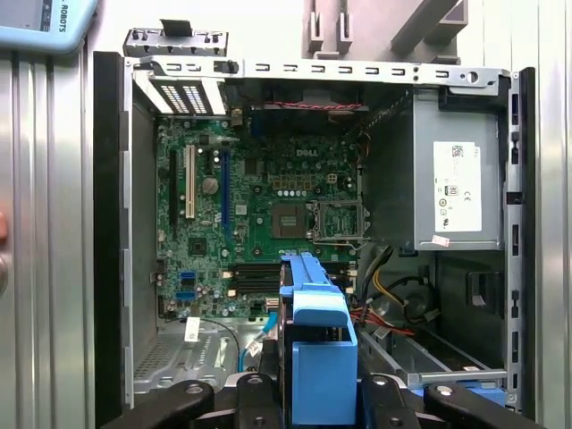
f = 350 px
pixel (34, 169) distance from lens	432 mm
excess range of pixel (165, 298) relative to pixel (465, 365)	95 mm
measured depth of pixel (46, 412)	431 mm
